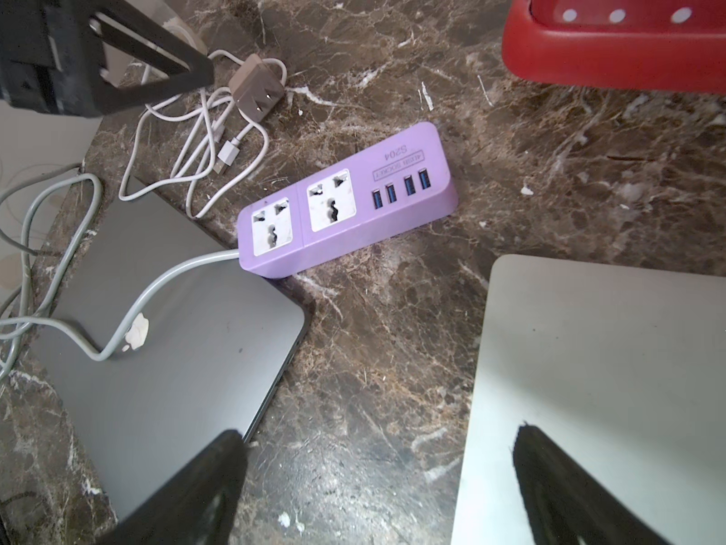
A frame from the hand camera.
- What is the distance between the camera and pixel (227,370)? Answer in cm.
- The distance between the lens and pixel (227,370) is 23.7 cm.
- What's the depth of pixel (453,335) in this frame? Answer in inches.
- The estimated depth of pixel (453,335) from the camera is 7.2 in.
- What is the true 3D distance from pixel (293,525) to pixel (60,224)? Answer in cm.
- The distance of pixel (293,525) from pixel (60,224) is about 48.5 cm.
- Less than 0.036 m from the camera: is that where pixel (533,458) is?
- no
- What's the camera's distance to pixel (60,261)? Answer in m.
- Looking through the camera, pixel (60,261) is about 0.416 m away.
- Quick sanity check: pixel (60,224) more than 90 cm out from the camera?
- no
